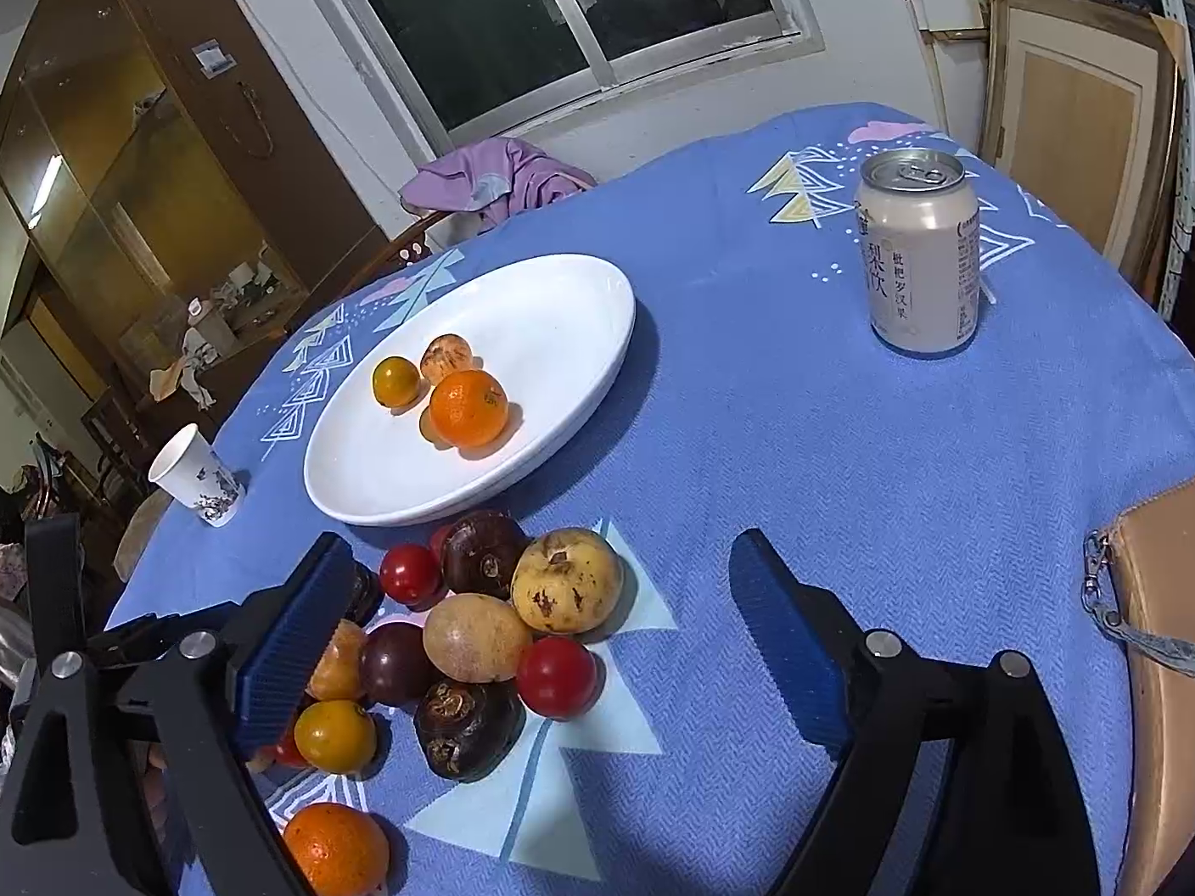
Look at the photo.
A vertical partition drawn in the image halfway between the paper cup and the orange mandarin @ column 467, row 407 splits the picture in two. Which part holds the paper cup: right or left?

Left

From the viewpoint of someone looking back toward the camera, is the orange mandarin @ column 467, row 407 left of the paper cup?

Yes

